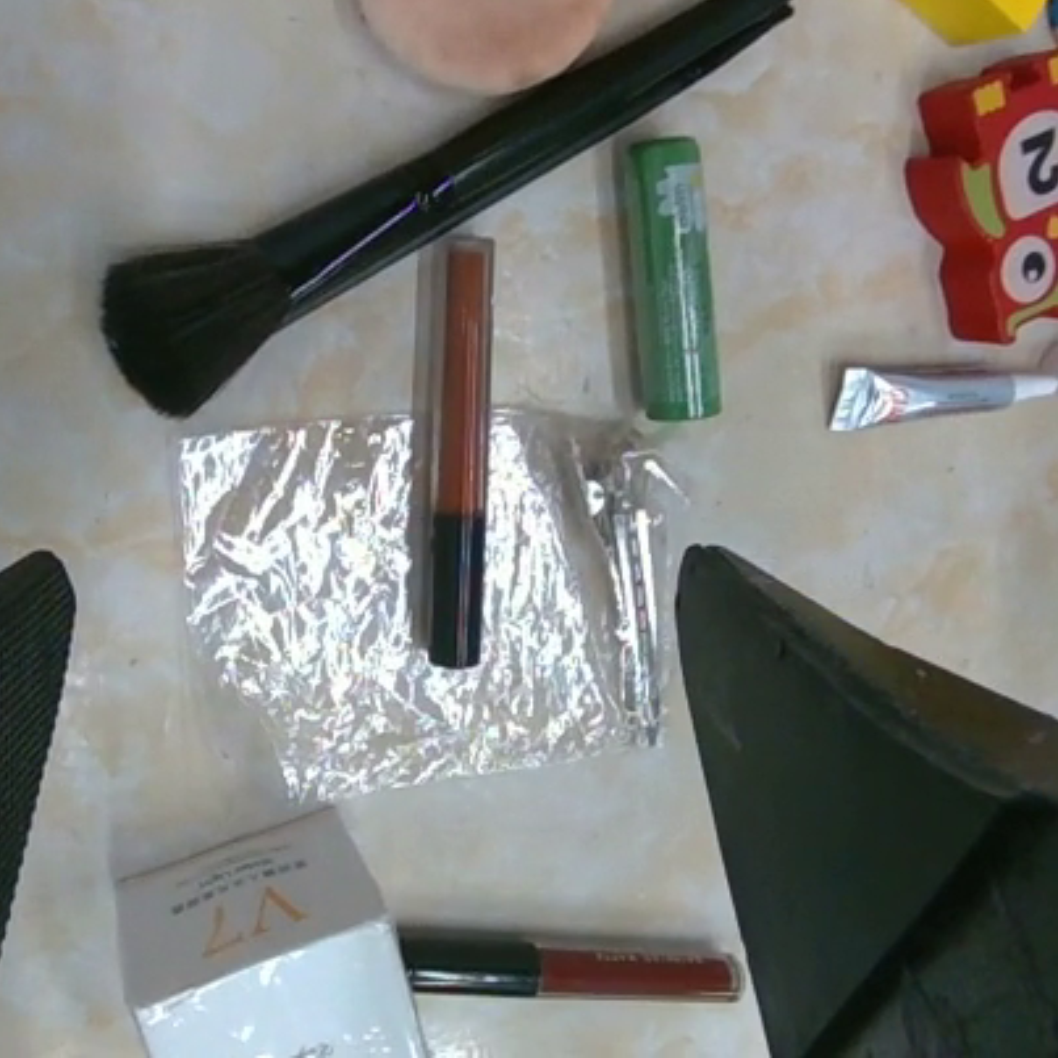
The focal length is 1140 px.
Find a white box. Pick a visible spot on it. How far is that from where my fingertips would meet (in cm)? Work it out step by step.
Where the fingertips would meet: pixel (373, 576), depth ≈ 14.9 cm
White box: pixel (266, 977), depth ≈ 23.5 cm
Forward = object depth − fingertip depth = 23.5 − 14.9 = 8.6 cm
Right of the fingertips ≈ -2.2 cm
Down from the fingertips ≈ 9.5 cm
Distance = √(forward² + right² + down²) = √(8.6² + (-2.2)² + 9.5²) = 13.0 cm
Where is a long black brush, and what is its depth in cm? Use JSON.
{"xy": [203, 297], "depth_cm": 24.3}
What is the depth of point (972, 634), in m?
0.34
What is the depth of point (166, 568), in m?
0.27
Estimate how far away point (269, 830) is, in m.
0.28
